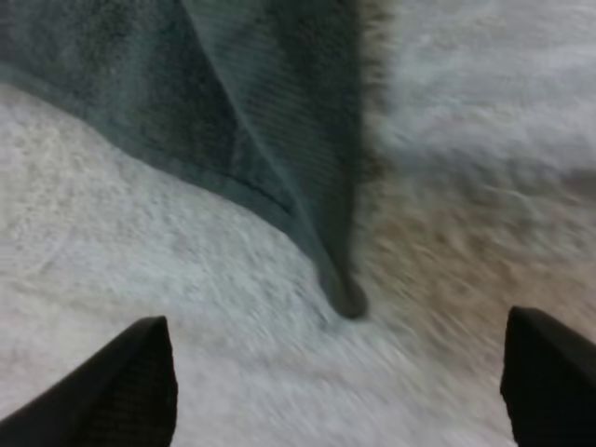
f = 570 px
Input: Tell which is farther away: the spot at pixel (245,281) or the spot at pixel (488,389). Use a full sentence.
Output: Measured from the camera, the farther of the spot at pixel (245,281) and the spot at pixel (488,389) is the spot at pixel (245,281).
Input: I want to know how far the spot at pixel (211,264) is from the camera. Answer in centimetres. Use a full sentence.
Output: In camera coordinates, the spot at pixel (211,264) has a depth of 20.3 cm.
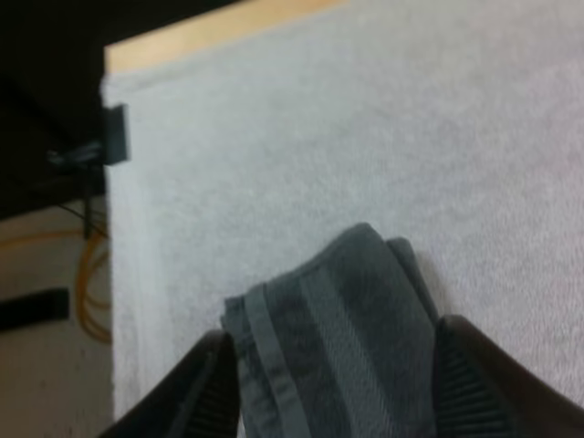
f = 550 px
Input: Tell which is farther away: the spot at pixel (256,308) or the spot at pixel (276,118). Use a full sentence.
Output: Measured from the camera, the farther of the spot at pixel (256,308) and the spot at pixel (276,118) is the spot at pixel (276,118).
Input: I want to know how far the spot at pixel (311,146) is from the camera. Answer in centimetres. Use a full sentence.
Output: In camera coordinates, the spot at pixel (311,146) has a depth of 54.0 cm.
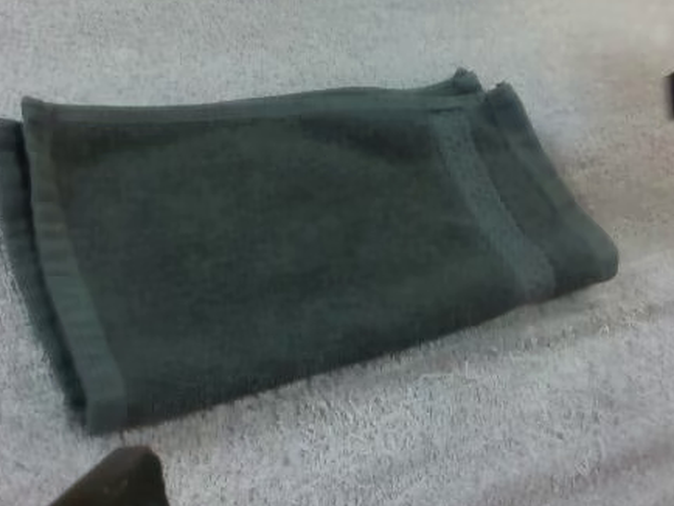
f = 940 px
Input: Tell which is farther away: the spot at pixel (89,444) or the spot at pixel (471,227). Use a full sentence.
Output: Measured from the camera, the farther of the spot at pixel (89,444) and the spot at pixel (471,227) is the spot at pixel (471,227).
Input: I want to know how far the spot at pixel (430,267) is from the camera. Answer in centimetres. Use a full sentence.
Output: In camera coordinates, the spot at pixel (430,267) has a depth of 47.0 cm.
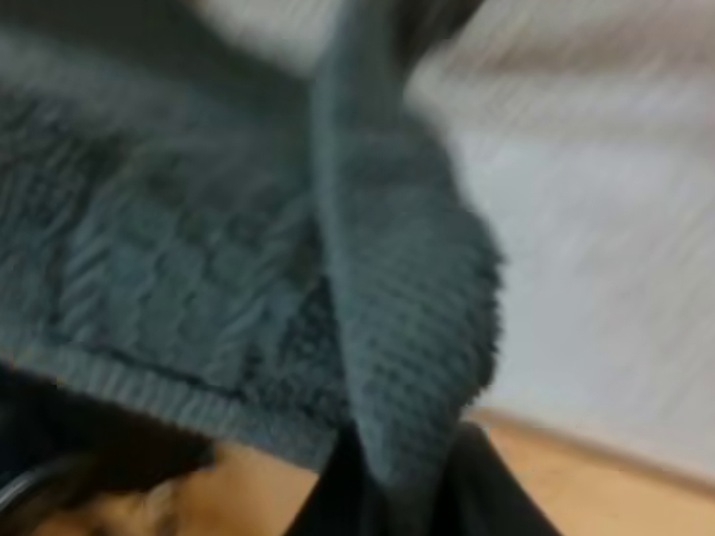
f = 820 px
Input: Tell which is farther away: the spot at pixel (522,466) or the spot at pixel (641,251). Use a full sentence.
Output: Measured from the camera, the farther of the spot at pixel (522,466) and the spot at pixel (641,251) is the spot at pixel (522,466).
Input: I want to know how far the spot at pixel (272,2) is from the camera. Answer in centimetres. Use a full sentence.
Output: In camera coordinates, the spot at pixel (272,2) has a depth of 45.7 cm.
